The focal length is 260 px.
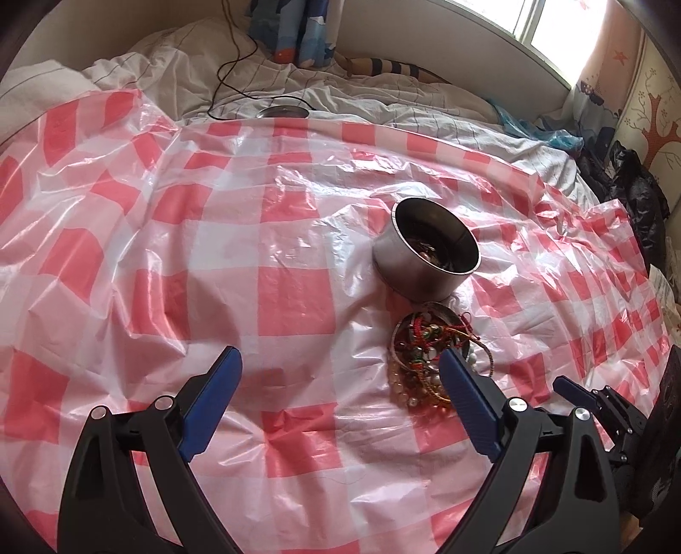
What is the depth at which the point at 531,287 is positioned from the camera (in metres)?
0.258

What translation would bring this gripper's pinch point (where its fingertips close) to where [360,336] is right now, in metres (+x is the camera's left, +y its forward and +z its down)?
(-0.017, 0.069, 0.011)

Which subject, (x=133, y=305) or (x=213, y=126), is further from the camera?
(x=213, y=126)

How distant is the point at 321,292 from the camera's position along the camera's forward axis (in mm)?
202

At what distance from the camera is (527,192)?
0.431m

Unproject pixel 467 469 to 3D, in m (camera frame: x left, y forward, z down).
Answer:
(-0.100, 0.144, 0.148)

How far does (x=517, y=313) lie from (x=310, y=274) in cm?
23.0

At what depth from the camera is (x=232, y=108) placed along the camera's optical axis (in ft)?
1.389

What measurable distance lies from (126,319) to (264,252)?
0.417 ft

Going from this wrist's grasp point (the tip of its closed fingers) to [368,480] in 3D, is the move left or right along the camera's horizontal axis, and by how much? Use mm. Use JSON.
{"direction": "right", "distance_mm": 20}

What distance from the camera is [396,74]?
62.9 cm

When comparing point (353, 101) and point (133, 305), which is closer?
point (133, 305)

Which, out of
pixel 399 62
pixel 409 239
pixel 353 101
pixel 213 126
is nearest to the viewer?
pixel 409 239

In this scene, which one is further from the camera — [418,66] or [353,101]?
[418,66]

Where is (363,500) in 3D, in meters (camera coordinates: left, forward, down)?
(-0.016, 0.123, 0.143)

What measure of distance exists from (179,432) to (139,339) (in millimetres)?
126

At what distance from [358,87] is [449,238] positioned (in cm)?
55.8

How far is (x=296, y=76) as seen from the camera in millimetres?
525

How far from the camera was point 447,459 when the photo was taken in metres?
0.148

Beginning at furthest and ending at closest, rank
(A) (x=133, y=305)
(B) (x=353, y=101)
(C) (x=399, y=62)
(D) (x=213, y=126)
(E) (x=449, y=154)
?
(C) (x=399, y=62), (B) (x=353, y=101), (E) (x=449, y=154), (D) (x=213, y=126), (A) (x=133, y=305)

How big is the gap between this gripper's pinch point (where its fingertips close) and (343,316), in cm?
6.9

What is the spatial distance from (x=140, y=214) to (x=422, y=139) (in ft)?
1.434

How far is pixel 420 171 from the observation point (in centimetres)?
35.4

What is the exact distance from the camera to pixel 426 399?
177mm

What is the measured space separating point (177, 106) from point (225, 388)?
1.843ft

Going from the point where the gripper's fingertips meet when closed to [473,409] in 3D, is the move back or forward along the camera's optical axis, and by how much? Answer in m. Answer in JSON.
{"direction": "back", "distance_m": 0.055}

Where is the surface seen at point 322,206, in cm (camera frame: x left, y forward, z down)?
(1.7, 26.5, -7.4)
